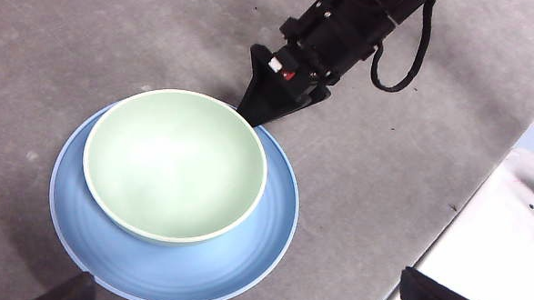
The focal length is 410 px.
Toward the plate at (179, 277) in the image: is the bowl at (176, 164) moved up or down?
down
Right or left? Which way must the plate at (179, 277) be moved for it to appear horizontally centred in the photo?
right
Please indicate whether the gripper jaws are to the right or left of the bowl at (176, 164) in the image.
right
Suppose the gripper extends 270 millimeters forward. Do the fingertips end up beyond the point level with the plate at (179, 277)? (yes/no)
Yes.
